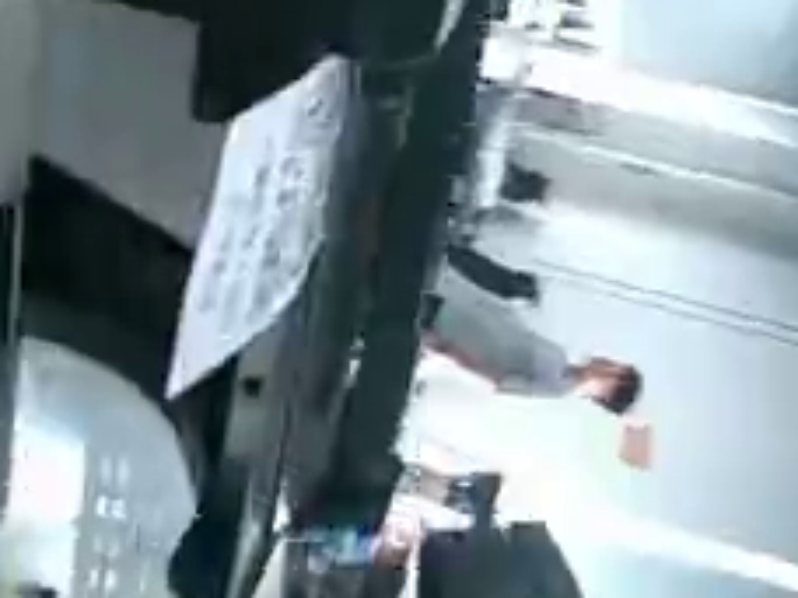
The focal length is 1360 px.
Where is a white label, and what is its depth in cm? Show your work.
Position in the image: (271, 190)
Opposite edges: (227, 358), (304, 74)
Size in the image = sqrt((304 - 227)^2 + (358 - 74)^2) = 294 px
True size: about 4.9 cm
Distance = focal length * true size / size in the image = 1360 * 4.9 / 294 = 22.7 cm
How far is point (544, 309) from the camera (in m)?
6.54
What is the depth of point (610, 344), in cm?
637.8
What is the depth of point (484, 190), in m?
7.09
